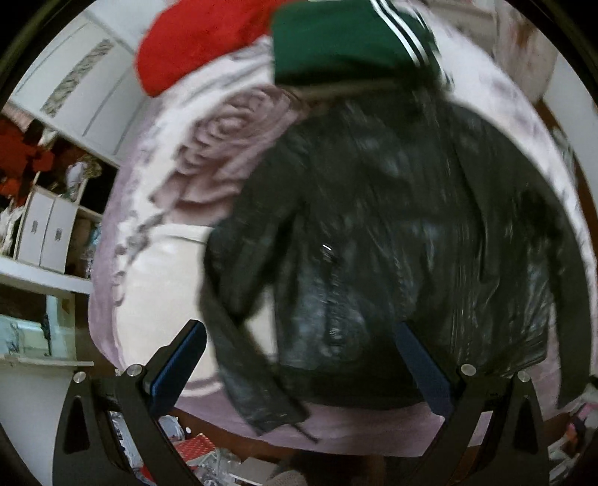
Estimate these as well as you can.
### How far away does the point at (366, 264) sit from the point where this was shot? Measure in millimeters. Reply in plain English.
In this image, the depth of the point at (366, 264) is roughly 272 mm.

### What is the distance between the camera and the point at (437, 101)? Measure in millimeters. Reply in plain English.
The z-distance from the camera to the point at (437, 101) is 292 mm.

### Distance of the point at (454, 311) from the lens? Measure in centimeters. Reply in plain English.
Seen from the camera, the point at (454, 311) lies at a depth of 21.6 cm.

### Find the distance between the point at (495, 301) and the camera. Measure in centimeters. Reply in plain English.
In this image, the depth of the point at (495, 301) is roughly 19.9 cm.

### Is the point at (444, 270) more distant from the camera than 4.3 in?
yes

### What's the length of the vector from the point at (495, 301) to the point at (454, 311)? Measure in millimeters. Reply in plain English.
The point at (495, 301) and the point at (454, 311) are 61 mm apart.

